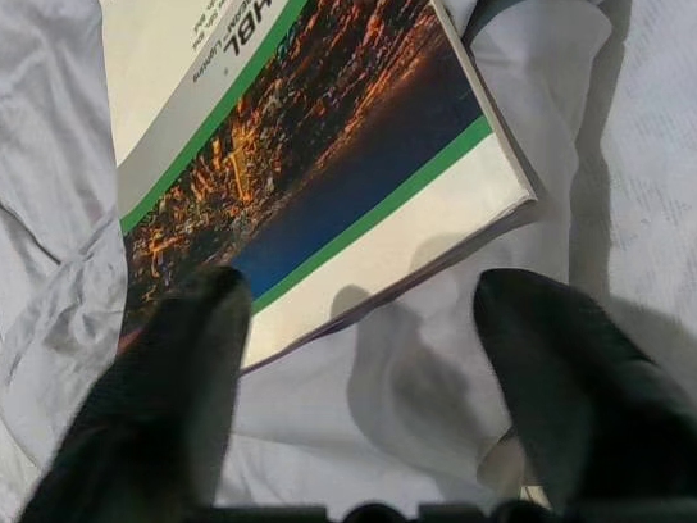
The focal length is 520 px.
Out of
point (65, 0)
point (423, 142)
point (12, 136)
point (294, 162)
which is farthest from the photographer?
point (12, 136)

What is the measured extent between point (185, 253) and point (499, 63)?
153mm

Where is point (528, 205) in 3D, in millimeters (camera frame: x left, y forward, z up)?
(-39, 112, 12)

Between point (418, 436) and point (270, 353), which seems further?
point (270, 353)

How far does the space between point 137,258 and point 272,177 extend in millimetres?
114

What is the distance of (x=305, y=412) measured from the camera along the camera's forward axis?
164 millimetres

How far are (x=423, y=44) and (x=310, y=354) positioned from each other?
9.5 centimetres

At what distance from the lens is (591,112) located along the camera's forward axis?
14.0cm

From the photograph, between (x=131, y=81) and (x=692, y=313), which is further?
(x=131, y=81)

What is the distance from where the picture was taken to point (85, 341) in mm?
264

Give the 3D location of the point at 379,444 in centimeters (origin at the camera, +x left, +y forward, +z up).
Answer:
(-0.8, 14.3, -5.0)

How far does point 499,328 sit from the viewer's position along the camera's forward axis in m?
0.102

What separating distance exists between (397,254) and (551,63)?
0.191ft

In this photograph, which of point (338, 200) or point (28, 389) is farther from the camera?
point (28, 389)

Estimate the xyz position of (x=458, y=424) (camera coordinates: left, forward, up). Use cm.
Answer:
(-2.7, 13.0, -4.1)

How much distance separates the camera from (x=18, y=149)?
432mm

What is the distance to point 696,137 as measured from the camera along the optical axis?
0.421ft

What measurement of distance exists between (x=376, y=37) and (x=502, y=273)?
0.236 ft

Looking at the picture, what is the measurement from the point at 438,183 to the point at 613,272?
58 mm

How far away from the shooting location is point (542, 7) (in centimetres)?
11.5

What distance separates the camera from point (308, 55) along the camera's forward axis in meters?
0.160

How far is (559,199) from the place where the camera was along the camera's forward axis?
4.77 inches

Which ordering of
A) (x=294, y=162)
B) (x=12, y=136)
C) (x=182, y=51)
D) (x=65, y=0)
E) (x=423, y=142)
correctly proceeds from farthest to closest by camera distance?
(x=12, y=136) → (x=65, y=0) → (x=182, y=51) → (x=294, y=162) → (x=423, y=142)
